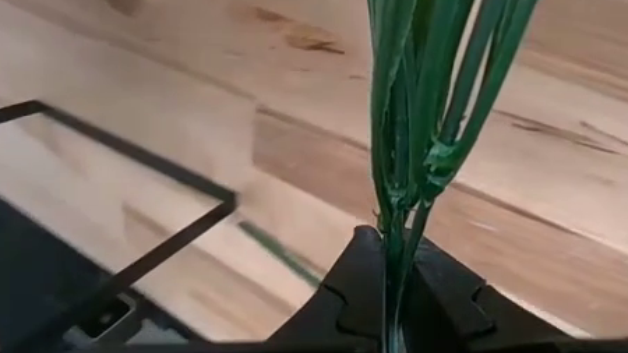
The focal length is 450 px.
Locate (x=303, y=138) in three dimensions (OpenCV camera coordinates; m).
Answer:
(-0.005, -0.019, 0.233)

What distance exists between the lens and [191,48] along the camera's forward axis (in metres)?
0.25

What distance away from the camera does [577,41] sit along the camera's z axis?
146 mm

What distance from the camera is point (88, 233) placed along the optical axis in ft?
1.36

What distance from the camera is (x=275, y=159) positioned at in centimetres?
25.0

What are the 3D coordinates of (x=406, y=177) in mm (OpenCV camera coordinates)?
(19, 0, 92)

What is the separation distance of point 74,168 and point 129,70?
131mm

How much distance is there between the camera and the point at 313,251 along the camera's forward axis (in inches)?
10.42

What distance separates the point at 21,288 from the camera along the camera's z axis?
0.42m

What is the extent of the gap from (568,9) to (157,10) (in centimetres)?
20.5

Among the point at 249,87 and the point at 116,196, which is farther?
the point at 116,196

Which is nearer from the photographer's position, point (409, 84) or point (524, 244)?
point (409, 84)

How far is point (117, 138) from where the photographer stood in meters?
0.33

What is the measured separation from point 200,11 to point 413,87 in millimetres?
182

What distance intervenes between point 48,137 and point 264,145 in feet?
0.74

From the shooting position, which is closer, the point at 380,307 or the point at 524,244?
the point at 380,307

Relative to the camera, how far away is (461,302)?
0.07 m

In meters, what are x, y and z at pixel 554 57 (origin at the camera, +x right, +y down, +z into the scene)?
(0.085, -0.042, 0.152)

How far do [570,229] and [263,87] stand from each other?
15.7cm

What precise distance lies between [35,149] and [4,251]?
11.9 cm

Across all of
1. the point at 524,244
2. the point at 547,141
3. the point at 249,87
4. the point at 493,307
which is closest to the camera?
the point at 493,307

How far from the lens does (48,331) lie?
7.88 inches

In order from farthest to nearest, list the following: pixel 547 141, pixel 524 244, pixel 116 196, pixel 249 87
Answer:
pixel 116 196
pixel 249 87
pixel 524 244
pixel 547 141
